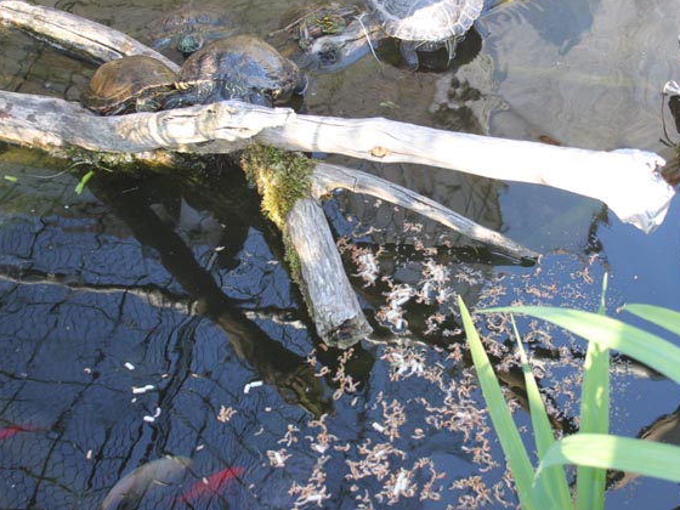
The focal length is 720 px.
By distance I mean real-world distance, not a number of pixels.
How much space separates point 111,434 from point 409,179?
6.93ft

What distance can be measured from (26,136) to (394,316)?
90.3 inches

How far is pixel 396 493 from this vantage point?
2.85 meters

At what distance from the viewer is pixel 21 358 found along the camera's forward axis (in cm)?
339

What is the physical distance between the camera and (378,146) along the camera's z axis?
3269mm

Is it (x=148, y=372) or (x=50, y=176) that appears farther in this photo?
(x=50, y=176)

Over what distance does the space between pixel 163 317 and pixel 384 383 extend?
1.13 metres

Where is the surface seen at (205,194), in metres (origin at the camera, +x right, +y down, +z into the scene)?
(-0.75, -0.34, 4.08)

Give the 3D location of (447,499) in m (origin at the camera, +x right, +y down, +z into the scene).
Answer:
(0.42, 0.97, 2.83)

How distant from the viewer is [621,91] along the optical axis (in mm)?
4635

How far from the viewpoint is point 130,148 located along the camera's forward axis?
3806 millimetres

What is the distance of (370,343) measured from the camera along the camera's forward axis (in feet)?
11.0

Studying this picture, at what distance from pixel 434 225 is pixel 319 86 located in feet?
4.84

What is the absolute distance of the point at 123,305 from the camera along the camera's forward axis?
3.59 metres

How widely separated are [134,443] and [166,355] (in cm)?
45

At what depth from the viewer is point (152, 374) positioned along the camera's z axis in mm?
3295

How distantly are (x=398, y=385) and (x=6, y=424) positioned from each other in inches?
66.5

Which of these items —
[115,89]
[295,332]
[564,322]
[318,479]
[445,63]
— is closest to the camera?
[564,322]

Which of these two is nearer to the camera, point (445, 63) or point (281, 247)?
point (281, 247)

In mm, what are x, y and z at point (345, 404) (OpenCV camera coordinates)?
(25, 651, 3138)

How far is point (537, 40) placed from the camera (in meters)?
5.02

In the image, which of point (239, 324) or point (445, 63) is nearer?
point (239, 324)

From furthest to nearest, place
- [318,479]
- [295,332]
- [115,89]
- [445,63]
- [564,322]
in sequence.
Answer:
[445,63] > [115,89] > [295,332] > [318,479] > [564,322]
